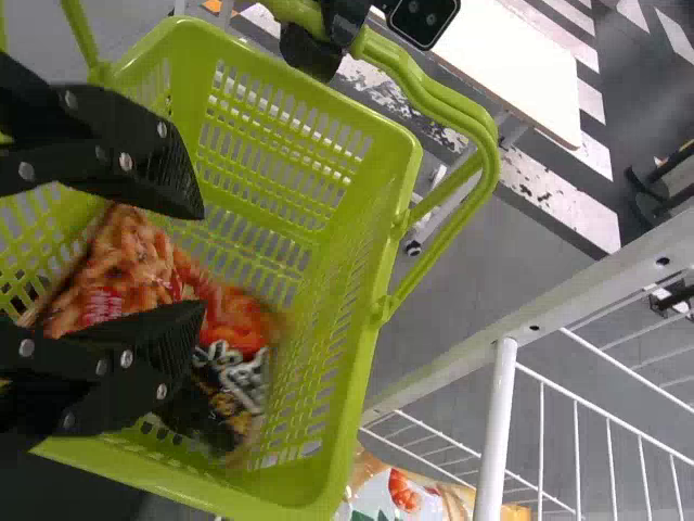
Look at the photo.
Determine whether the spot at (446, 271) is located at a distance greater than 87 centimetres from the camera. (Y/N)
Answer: Y
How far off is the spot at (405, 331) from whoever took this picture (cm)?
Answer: 145.4 centimetres
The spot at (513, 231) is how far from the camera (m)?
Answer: 1.955 metres
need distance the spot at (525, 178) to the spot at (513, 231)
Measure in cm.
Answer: 46.3 centimetres
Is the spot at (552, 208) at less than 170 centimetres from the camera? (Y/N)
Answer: N
